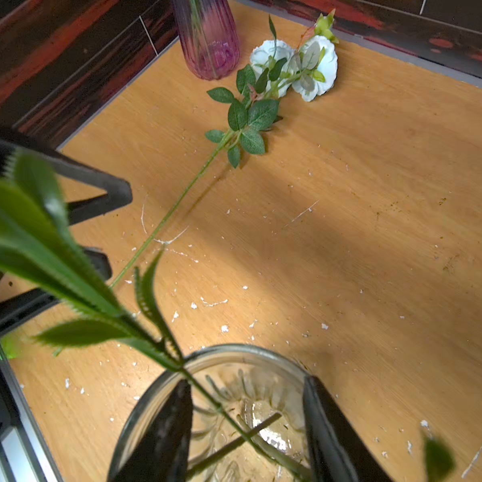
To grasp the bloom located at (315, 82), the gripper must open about 5 cm.
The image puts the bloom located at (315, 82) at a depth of 42 cm.
